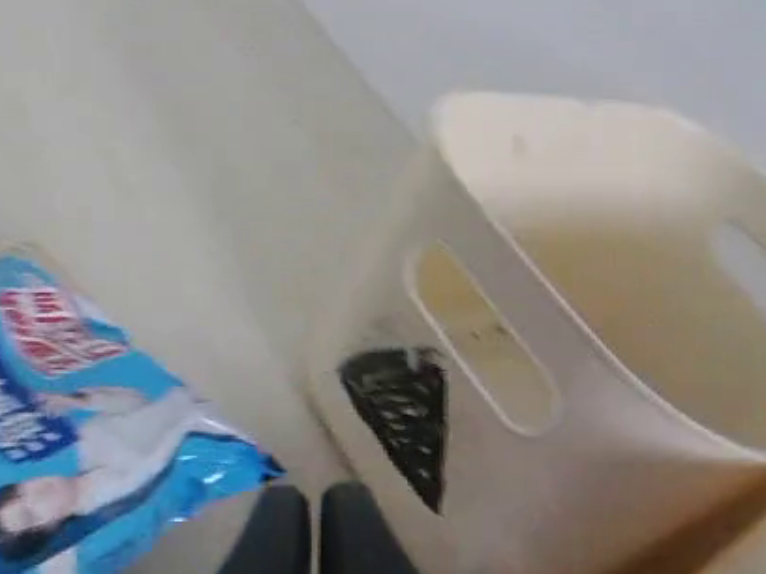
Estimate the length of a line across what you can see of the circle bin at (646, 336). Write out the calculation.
Physical span ≈ 18.2 cm
Opposite edges: (466, 94), (698, 517)
Span in pixels = sqrt((698 - 466)^2 + (517 - 94)^2) = 482 px
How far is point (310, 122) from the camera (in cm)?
61.8
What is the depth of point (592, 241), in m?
0.512
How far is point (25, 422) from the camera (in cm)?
25.9
